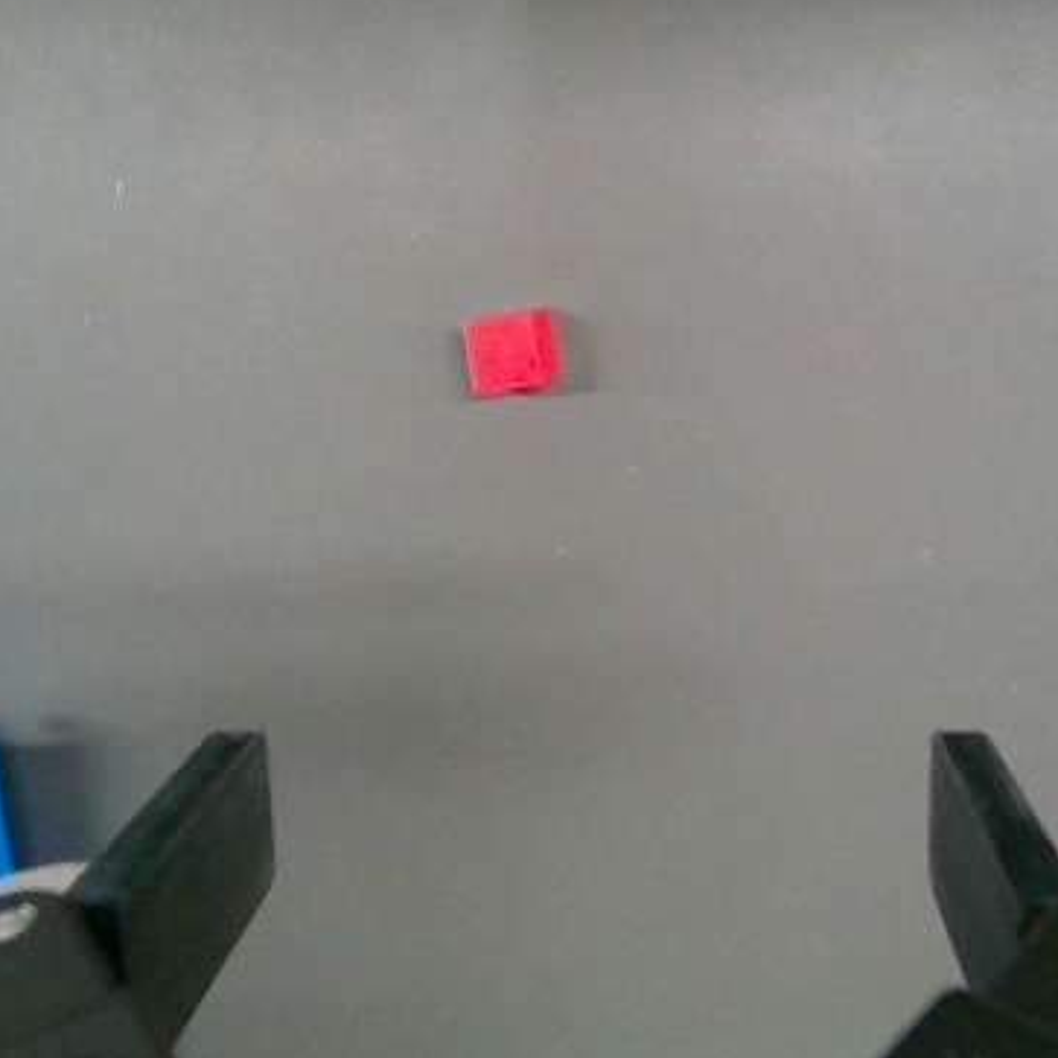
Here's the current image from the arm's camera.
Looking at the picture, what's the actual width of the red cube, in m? about 0.04 m
